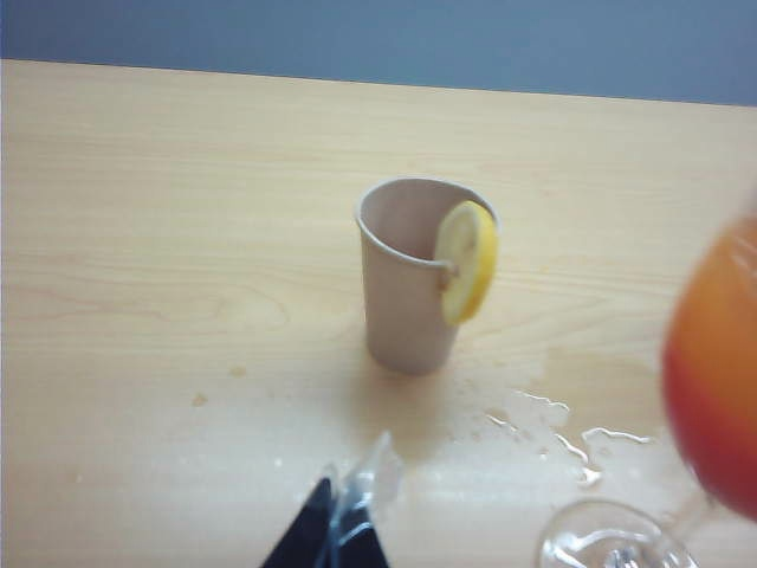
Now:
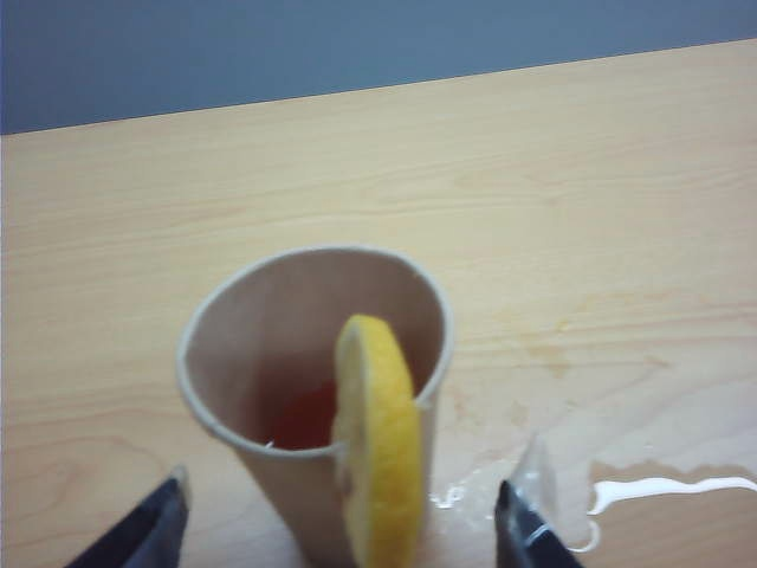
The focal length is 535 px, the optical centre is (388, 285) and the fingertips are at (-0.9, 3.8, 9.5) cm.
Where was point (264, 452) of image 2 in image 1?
[401, 256]
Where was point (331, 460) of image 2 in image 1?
[442, 267]
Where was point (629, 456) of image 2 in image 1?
[574, 342]
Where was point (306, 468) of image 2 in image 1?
[421, 274]
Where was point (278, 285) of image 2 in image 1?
[396, 196]
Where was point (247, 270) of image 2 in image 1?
[384, 183]
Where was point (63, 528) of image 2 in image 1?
[222, 329]
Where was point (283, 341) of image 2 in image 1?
[388, 230]
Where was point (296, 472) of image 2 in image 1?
[413, 277]
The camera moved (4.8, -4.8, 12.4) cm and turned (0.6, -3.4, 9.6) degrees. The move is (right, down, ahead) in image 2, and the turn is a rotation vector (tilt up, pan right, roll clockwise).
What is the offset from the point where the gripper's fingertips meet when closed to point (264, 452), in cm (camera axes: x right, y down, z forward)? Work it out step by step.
Same point in image 1: (401, 256)
Lens distortion: small
Corrected for the turn = (401, 256) rotated by (-0.6, 3.4, -9.6) degrees = (428, 257)
Shift in y = 257 - 452 = -195 px
Pixels from centre = 257 - 285 = -28 px
Depth = (focal length × move down - pixels from centre × move ahead) / shift = (535 × (-4.8) - (-28) × 12.4) / (-195) = (-2568 - (-347.2)) / (-195) = -2220.8 / (-195) = 11.4 cm
Right of the camera = (x - centre x) × depth / focal length = (264 - 388) × 11.4 / 535 = -2.6 cm
Down from the camera = (y - centre y) × depth / focal length = (452 - 285) × 11.4 / 535 = 3.6 cm
From the fingertips = (right, down, depth) - fingertips = (-2.6, 3.6, 11.4) - (-0.9, 3.8, 9.5) = (-1.7, -0.2, 1.9) cm
If I closed now, would that point be between the fingertips? no
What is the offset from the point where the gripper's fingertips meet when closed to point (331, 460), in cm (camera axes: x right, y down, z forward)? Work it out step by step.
Same point in image 1: (442, 267)
Lens distortion: small
Corrected for the turn = (442, 267) rotated by (-0.6, 3.4, -9.6) degrees = (471, 261)
Shift in y = 261 - 460 = -199 px
Pixels from centre = 261 - 285 = -24 px
Depth = (focal length × move down - pixels from centre × move ahead) / shift = (535 × (-4.8) - (-24) × 12.4) / (-199) = (-2568 - (-297.6)) / (-199) = -2270.4 / (-199) = 11.4 cm
Right of the camera = (x - centre x) × depth / focal length = (331 - 388) × 11.4 / 535 = -1.2 cm
Down from the camera = (y - centre y) × depth / focal length = (460 - 285) × 11.4 / 535 = 3.7 cm
From the fingertips = (right, down, depth) - fingertips = (-1.2, 3.7, 11.4) - (-0.9, 3.8, 9.5) = (-0.3, -0.1, 1.9) cm
If I closed now, would that point be between the fingertips? no
